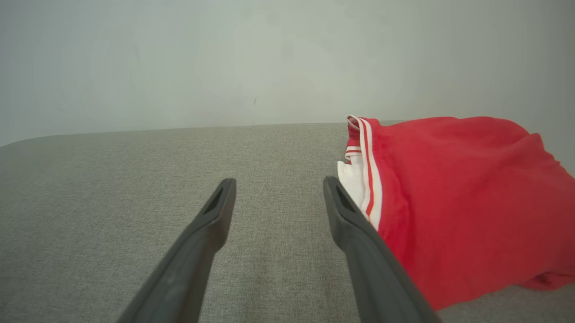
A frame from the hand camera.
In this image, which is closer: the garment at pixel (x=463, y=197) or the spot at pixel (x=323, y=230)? garment at pixel (x=463, y=197)
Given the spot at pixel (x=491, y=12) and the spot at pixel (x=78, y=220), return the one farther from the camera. spot at pixel (x=491, y=12)
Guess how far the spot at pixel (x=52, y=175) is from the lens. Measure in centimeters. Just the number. 28.5
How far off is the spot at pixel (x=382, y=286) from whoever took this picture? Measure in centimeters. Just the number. 6.2
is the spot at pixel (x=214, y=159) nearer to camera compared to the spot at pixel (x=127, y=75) yes
